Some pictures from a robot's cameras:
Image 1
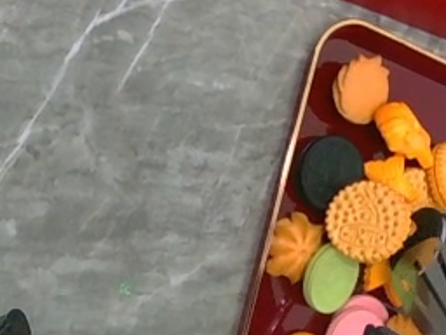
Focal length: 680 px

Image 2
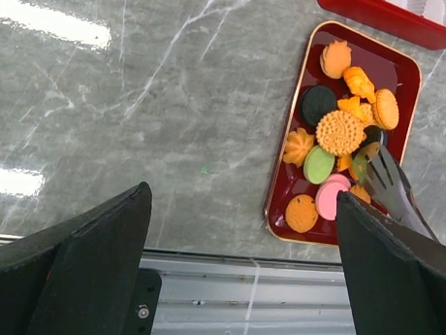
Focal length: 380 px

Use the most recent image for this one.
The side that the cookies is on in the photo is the right.
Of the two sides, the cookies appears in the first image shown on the right.
